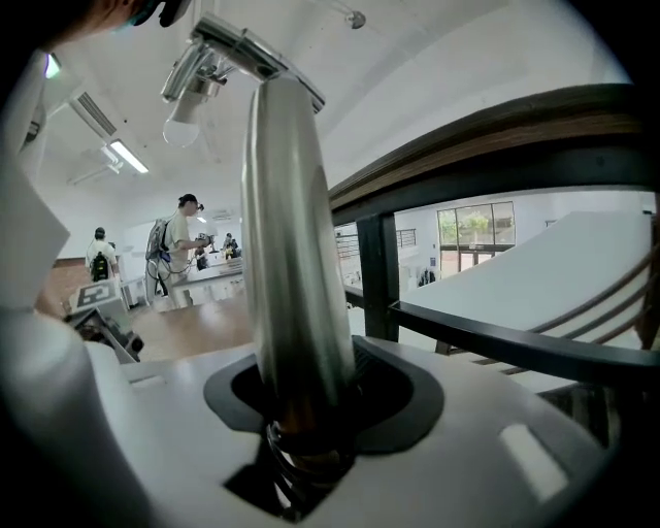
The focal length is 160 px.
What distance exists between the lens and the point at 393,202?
0.613 ft

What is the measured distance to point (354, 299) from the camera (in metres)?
0.336

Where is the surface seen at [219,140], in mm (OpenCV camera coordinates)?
(-2377, -2633, 2436)

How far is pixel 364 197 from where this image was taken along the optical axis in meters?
0.222

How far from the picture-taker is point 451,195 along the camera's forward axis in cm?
12.4

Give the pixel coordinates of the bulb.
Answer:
(184, 128)

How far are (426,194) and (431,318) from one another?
6.36 inches

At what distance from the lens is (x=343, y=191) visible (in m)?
0.250

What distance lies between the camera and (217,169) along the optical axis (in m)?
3.363

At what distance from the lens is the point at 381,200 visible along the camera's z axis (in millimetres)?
203

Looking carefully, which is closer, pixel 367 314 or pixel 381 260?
pixel 381 260

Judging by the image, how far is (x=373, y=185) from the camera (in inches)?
7.60

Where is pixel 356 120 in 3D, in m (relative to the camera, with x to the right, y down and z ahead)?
(0.587, -3.104, 2.678)

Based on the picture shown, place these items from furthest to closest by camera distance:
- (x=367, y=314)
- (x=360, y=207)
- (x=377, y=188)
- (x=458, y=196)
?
1. (x=367, y=314)
2. (x=360, y=207)
3. (x=377, y=188)
4. (x=458, y=196)

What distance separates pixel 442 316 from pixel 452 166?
0.190m

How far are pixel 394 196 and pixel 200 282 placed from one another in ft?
4.933

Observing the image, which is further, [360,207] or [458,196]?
[360,207]

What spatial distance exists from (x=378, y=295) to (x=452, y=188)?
0.193 meters
